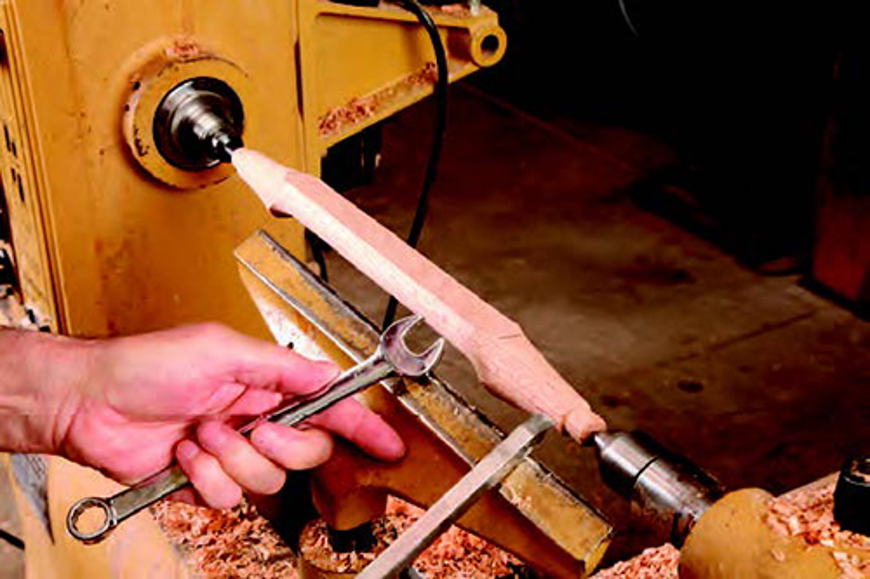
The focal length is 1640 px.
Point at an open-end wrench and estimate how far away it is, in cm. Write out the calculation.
Location: (286, 414)
Endpoints: (70, 532), (442, 341)
Apparent size = sqrt((442 - 70)^2 + (532 - 341)^2) = 418 px
True size: about 18.5 cm
Depth = focal length * true size / apparent size = 1640 * 18.5 / 418 = 72.6 cm
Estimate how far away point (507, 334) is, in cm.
67.8
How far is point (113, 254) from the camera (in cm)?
89.0
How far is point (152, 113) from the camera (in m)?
0.86
